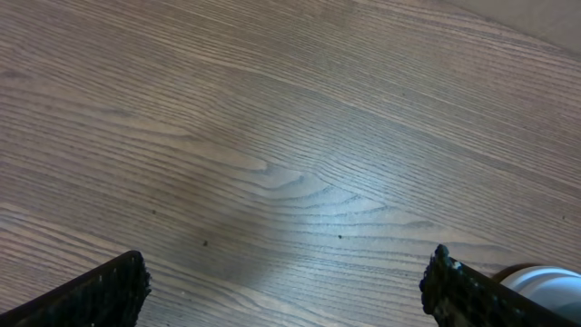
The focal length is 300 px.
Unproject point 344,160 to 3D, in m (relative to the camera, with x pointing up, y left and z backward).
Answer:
(0.004, -0.055, -0.314)

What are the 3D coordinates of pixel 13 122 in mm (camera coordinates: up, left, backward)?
(41, 271, -283)

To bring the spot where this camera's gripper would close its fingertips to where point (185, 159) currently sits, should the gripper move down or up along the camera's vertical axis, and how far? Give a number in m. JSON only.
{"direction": "up", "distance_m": 0.039}

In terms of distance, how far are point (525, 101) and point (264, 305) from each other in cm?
37.7

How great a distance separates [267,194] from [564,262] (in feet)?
1.110

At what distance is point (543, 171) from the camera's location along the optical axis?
0.338 m

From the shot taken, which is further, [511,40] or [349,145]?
[511,40]

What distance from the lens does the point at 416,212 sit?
315 mm

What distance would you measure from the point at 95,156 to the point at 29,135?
66 mm

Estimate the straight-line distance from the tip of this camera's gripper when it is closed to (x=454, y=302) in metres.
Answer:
0.049

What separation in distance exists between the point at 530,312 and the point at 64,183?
348 mm

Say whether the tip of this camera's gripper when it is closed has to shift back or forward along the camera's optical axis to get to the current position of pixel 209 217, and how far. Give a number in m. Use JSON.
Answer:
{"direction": "forward", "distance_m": 0.196}

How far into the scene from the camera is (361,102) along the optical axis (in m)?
0.326

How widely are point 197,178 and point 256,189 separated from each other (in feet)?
0.196

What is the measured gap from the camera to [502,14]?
351mm

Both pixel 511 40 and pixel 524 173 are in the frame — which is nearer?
pixel 524 173

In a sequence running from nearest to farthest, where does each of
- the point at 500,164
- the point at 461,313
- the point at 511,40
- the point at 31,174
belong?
the point at 461,313, the point at 31,174, the point at 500,164, the point at 511,40

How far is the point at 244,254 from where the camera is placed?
29.0cm

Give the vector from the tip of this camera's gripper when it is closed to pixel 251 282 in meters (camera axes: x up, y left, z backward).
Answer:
(-0.081, 0.038, -0.192)

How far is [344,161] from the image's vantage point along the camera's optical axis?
31.4 cm

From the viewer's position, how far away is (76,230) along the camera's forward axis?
0.907 feet

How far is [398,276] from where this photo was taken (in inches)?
11.95

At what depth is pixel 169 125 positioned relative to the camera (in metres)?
0.299

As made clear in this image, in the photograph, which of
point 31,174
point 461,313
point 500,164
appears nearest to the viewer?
point 461,313

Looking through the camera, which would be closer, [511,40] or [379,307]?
[379,307]

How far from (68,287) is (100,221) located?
0.251 metres

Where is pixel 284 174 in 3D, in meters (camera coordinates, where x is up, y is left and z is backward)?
(-0.011, 0.008, -0.305)
